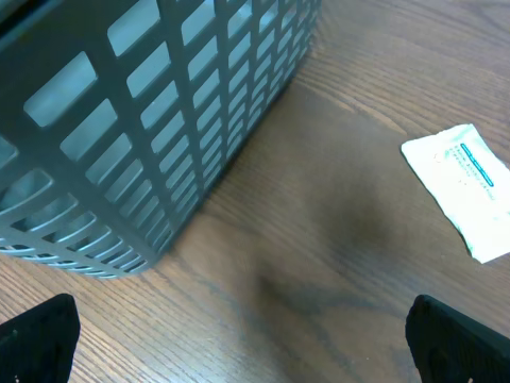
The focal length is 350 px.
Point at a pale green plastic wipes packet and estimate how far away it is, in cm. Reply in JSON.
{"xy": [497, 217], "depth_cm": 31.3}
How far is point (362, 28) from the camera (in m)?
0.448
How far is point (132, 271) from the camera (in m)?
0.286
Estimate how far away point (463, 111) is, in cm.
38.3
